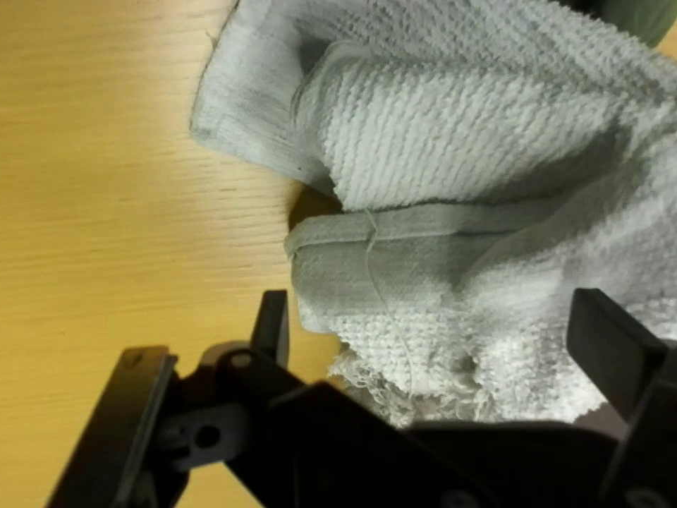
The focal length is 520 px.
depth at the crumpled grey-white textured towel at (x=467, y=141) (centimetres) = 18.5
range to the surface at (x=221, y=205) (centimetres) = 27.6
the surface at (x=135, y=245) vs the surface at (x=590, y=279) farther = surface at (x=135, y=245)
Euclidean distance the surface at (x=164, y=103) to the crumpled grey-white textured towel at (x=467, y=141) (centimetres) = 14.3
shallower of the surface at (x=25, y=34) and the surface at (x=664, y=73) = surface at (x=664, y=73)
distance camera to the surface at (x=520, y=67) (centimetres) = 17.8
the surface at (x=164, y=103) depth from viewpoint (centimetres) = 24.2
